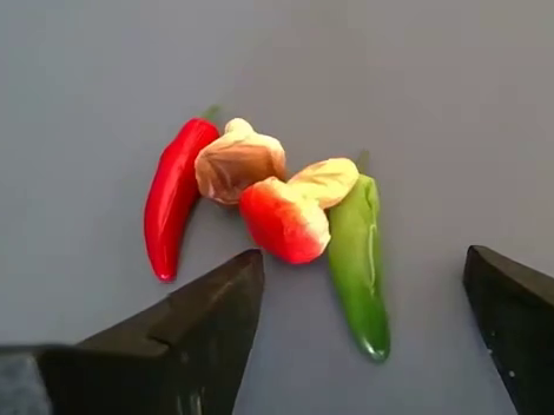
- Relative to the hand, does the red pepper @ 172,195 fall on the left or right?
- left
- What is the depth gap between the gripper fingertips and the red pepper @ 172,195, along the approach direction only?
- 1.2 centimetres
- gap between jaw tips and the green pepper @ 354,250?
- 0.9 centimetres
